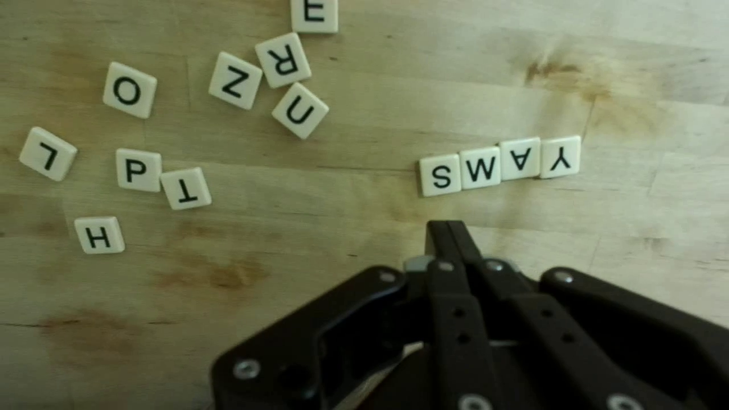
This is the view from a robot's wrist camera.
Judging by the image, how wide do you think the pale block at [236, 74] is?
Around 1.9 cm
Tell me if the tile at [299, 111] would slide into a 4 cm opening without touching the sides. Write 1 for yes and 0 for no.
1
